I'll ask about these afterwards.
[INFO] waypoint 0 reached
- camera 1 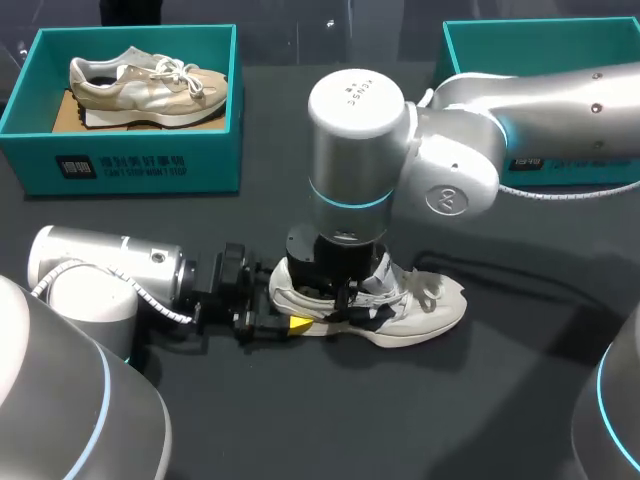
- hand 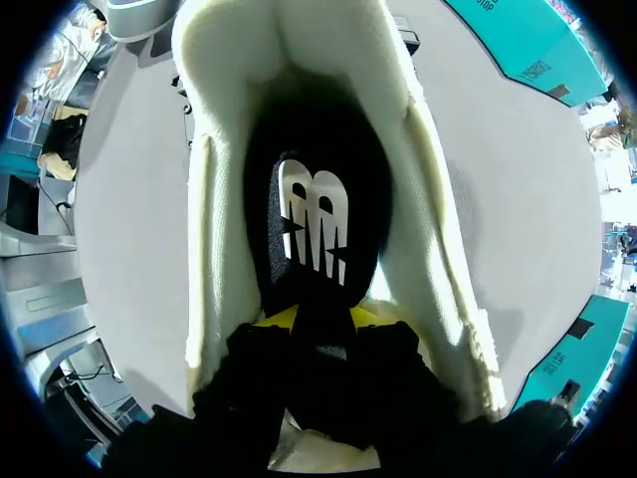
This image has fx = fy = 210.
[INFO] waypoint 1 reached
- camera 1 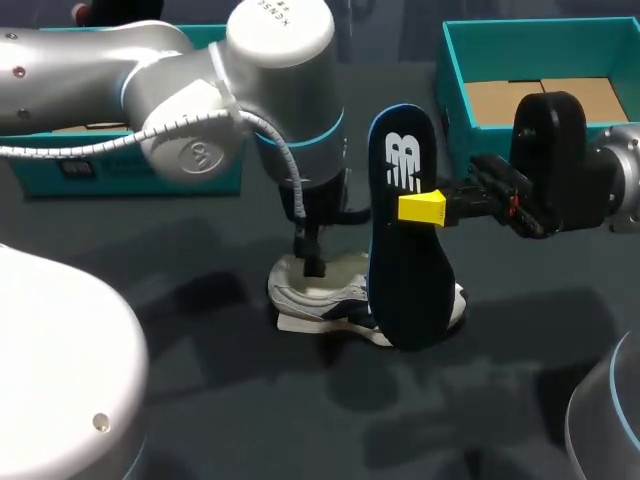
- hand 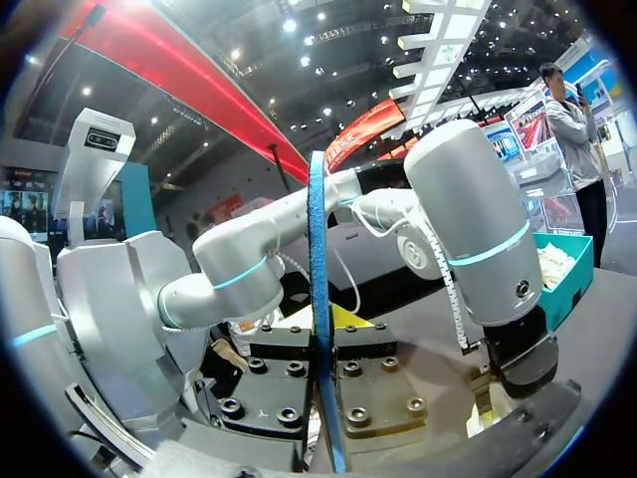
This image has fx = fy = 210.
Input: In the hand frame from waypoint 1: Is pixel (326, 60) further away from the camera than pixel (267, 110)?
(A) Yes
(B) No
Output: B
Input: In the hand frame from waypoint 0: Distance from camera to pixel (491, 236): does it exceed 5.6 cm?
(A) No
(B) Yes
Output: B
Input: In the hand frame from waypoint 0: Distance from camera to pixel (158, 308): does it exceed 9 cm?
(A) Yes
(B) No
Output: A
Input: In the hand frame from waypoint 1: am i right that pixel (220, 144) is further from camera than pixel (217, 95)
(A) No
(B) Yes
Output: B
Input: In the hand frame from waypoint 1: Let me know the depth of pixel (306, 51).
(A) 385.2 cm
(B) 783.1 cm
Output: A
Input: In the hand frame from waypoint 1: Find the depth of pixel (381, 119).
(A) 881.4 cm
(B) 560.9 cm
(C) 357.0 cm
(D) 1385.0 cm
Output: B
